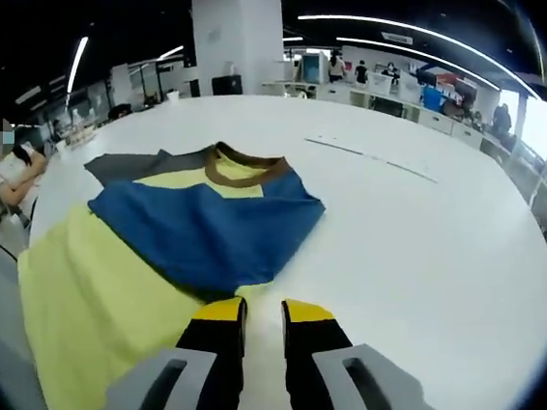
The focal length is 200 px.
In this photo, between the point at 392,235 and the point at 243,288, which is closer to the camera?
the point at 243,288

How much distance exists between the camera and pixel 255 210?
21.8 cm

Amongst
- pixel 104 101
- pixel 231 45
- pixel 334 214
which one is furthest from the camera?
pixel 104 101

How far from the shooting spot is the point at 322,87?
1975 mm

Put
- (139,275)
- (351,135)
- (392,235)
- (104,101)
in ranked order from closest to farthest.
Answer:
(139,275), (392,235), (351,135), (104,101)

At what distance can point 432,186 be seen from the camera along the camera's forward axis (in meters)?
0.276

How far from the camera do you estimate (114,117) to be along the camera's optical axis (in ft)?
11.413

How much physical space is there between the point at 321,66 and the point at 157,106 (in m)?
1.701

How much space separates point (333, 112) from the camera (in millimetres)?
664

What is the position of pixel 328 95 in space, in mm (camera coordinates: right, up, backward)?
(618, 1229, -1992)

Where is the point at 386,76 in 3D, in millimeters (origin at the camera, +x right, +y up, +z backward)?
(1195, 1352, -1595)

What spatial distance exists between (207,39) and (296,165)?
331.2 cm

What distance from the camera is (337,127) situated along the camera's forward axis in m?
0.505

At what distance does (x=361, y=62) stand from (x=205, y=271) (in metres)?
6.992

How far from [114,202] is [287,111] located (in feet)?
1.960

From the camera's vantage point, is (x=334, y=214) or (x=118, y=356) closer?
(x=118, y=356)

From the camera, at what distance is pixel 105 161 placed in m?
0.407

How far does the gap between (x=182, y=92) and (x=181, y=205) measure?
230.55 inches

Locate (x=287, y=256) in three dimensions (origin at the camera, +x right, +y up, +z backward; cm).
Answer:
(1.2, -4.3, -17.0)

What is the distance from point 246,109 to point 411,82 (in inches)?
77.89

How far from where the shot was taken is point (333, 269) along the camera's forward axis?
0.546 feet

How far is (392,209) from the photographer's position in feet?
0.753
